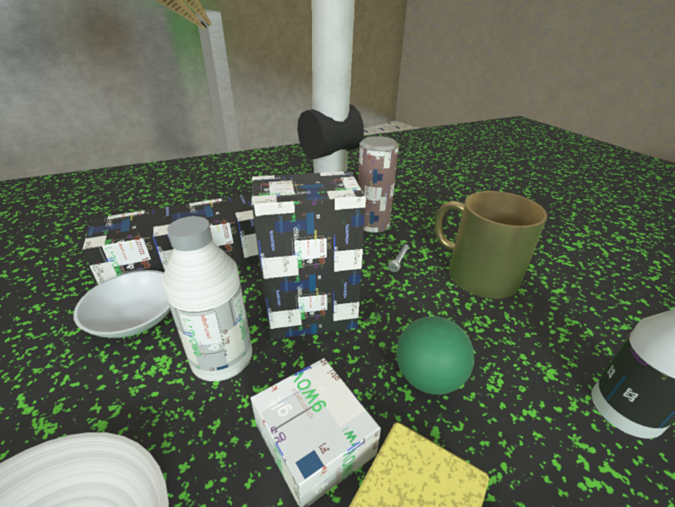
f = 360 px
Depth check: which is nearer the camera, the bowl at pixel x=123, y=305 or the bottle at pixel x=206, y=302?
bottle
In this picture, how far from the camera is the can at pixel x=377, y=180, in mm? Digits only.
497
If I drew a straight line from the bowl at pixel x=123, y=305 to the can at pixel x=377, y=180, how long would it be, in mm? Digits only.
350
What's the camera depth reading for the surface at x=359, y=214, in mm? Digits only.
309
